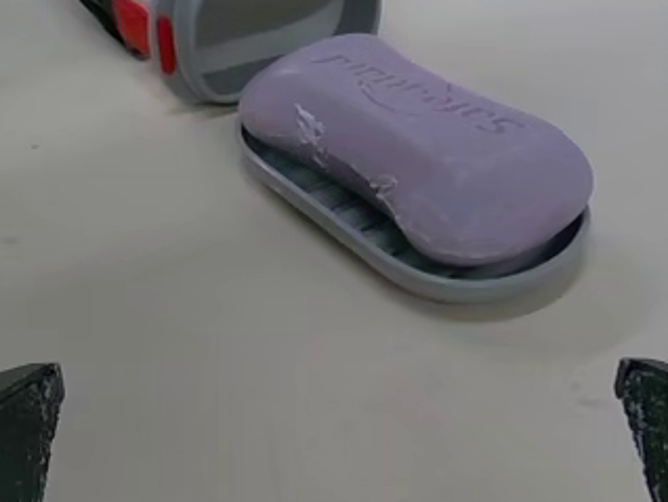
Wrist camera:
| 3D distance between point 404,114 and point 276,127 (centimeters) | 4 |
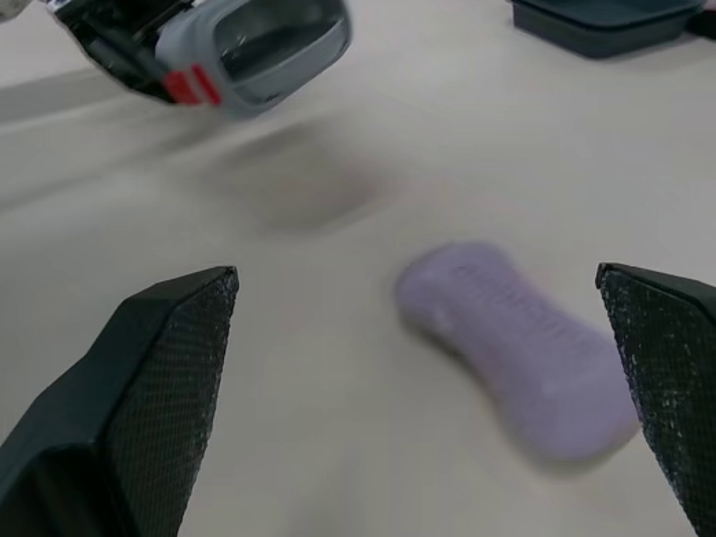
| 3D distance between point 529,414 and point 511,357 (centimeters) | 2 |
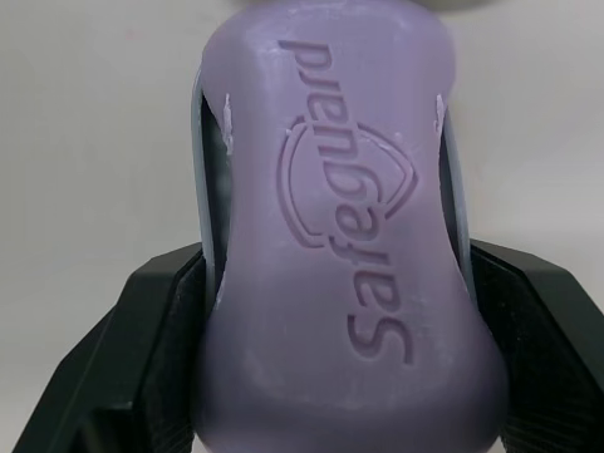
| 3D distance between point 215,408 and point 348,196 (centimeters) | 4 |
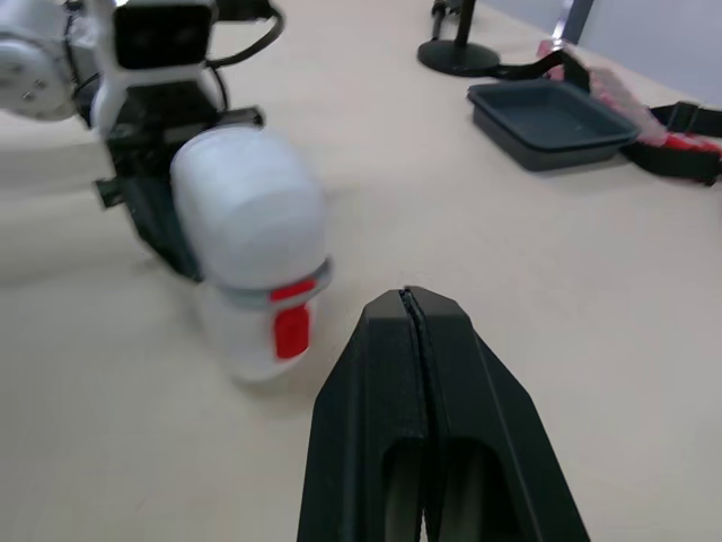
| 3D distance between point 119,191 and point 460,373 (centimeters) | 20 |
